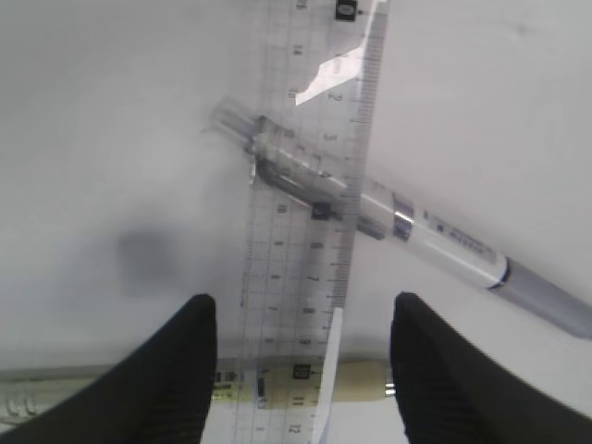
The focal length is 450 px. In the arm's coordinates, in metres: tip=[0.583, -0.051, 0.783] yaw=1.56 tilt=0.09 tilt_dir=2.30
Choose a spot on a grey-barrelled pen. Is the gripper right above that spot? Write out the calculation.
Grey-barrelled pen: at (444, 244)
Where the gripper would land: (301, 298)
Offset right in the picture ≈ 0.041 m
Offset up in the picture ≈ 0.017 m
Picture right, in the arm's axes = (cos(yaw), sin(yaw)) = (cos(1.56), sin(1.56)) = (0.011, 1.000)
Picture up, in the arm's axes = (-sin(yaw), cos(yaw)) = (-1.000, 0.011)
Move = offset right × picture right + offset up × picture up = 0.041 × (0.011, 1.000) + 0.017 × (-1.000, 0.011) = (-0.017, 0.041) m
New position = tip + move = (0.583, -0.051) + (-0.017, 0.041) = (0.566, -0.010) m
Length of the move = √((-0.017)² + 0.041²) = 0.044 m
Lined up (within 0.02 m)? 0.044 ≥ 0.02, so no
